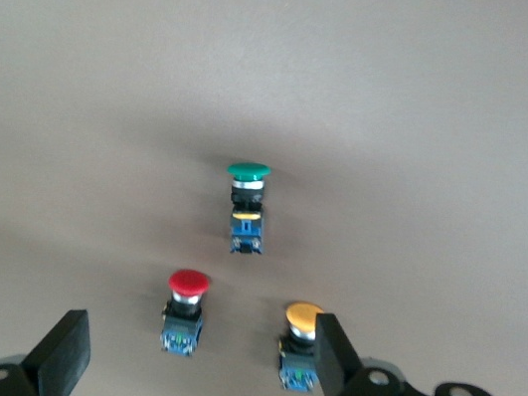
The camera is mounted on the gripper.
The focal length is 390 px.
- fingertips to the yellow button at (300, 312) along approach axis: 0.196 meters.
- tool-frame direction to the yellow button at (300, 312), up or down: Down.
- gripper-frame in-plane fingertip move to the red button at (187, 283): 0.029 meters to the left / 0.060 meters down.
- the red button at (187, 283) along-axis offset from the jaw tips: 0.201 meters.
